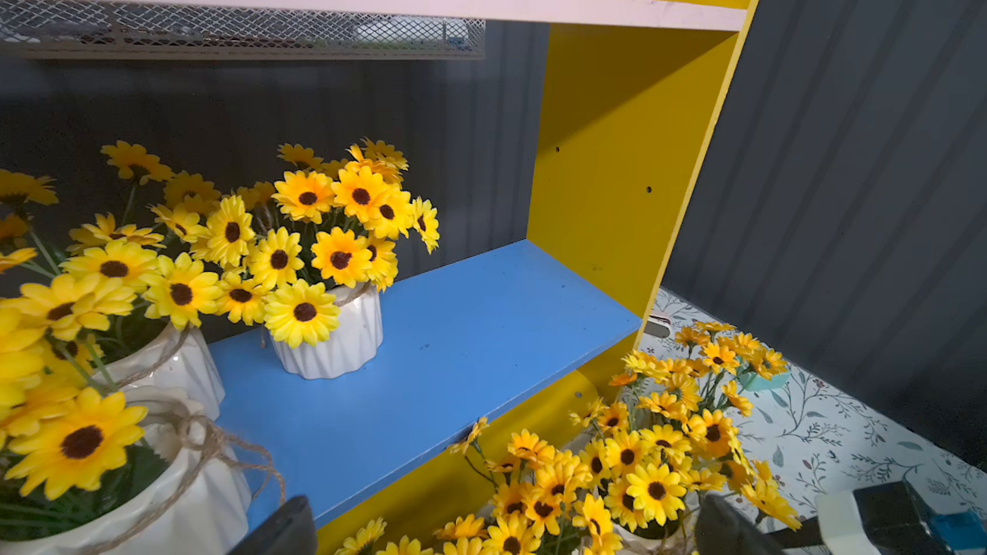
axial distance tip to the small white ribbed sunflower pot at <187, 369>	150 millimetres
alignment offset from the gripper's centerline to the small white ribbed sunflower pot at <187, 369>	212 millimetres to the left and 74 millimetres down
